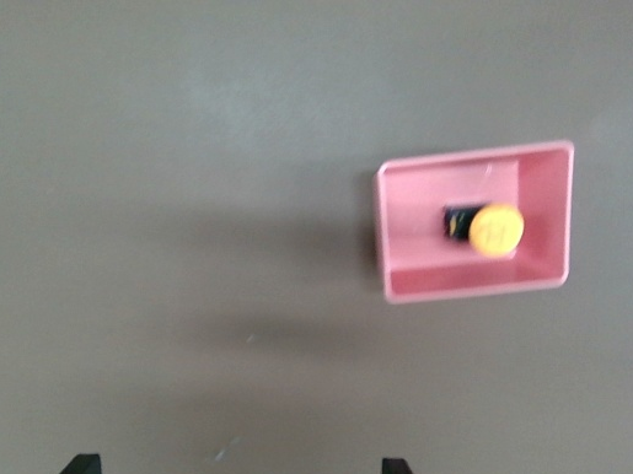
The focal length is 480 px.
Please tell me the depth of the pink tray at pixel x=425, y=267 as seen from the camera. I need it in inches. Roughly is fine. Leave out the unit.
17

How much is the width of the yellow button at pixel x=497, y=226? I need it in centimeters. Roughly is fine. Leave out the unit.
4

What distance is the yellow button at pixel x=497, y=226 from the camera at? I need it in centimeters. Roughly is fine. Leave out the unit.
36

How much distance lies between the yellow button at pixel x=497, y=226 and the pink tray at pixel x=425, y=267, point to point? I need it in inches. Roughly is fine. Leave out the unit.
4

